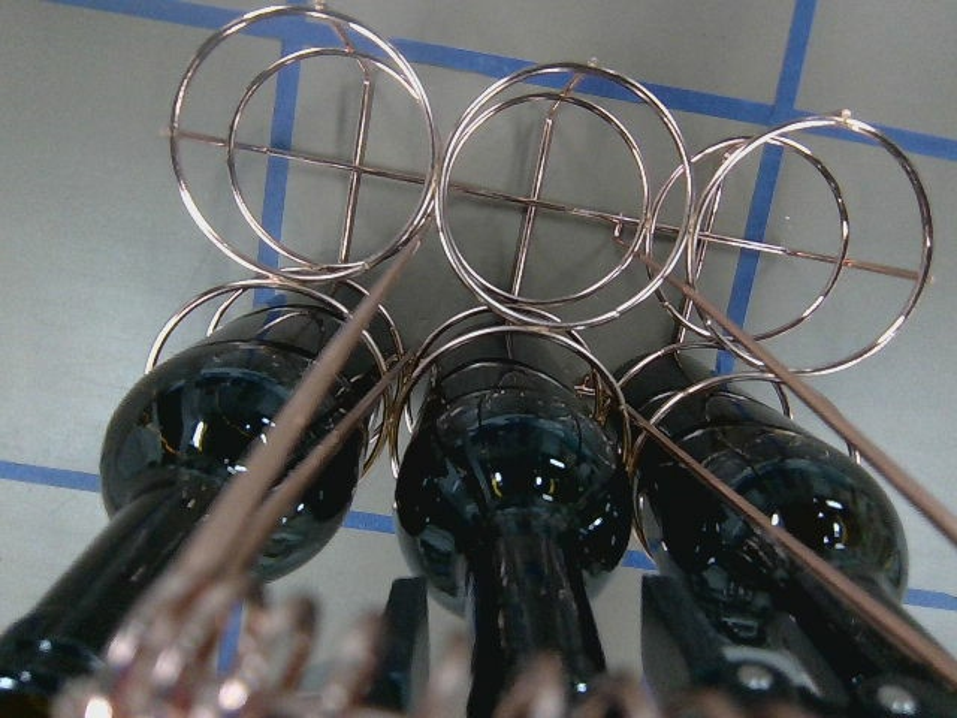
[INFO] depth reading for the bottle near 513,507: 0.175 m.
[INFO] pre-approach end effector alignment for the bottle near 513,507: Left: 0.004 m / up: 0.020 m.
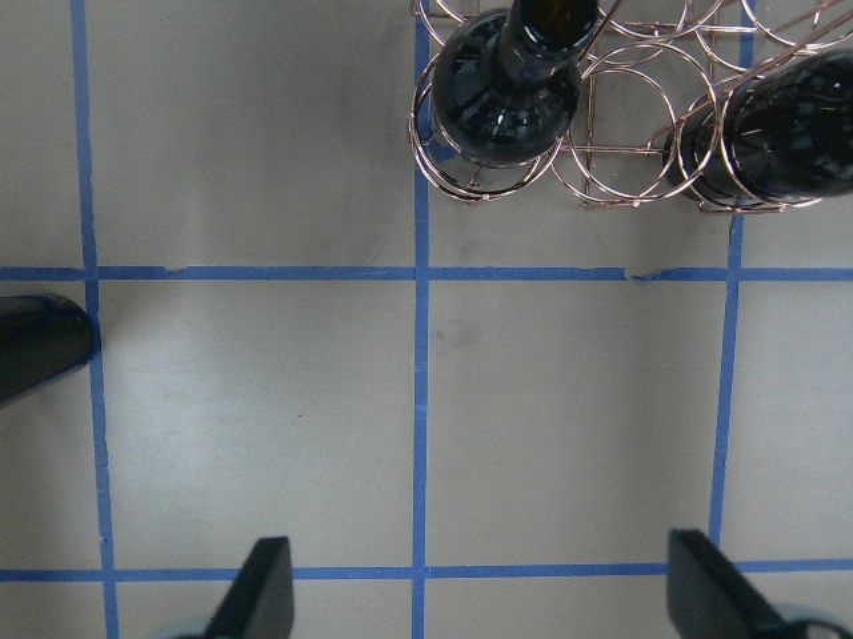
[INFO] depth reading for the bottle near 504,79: 0.252 m.
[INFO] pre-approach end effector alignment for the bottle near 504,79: Right: 0.018 m / up: 0.148 m.
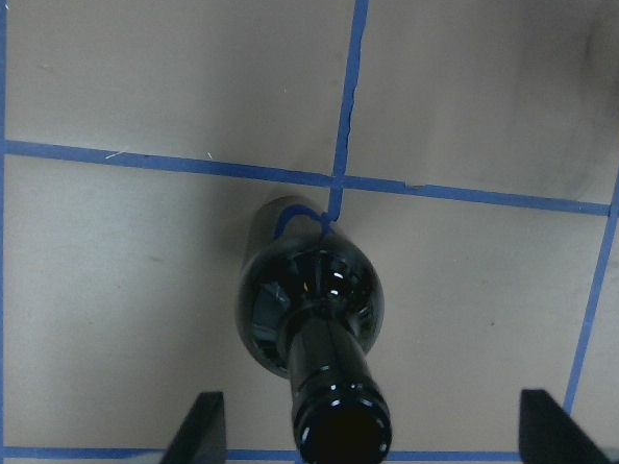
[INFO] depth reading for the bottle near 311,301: 0.199 m.
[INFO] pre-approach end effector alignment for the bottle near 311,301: Left: 0.021 m / up: 0.023 m.
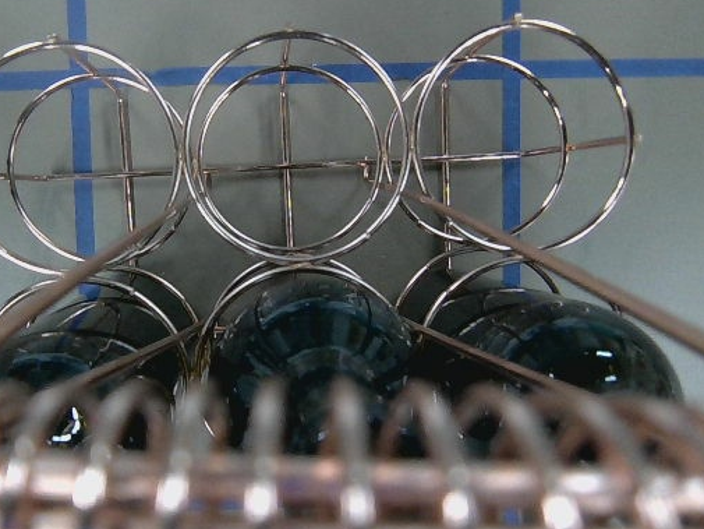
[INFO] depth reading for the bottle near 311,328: 0.191 m.
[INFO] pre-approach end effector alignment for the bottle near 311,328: Left: 0.003 m / up: 0.038 m.
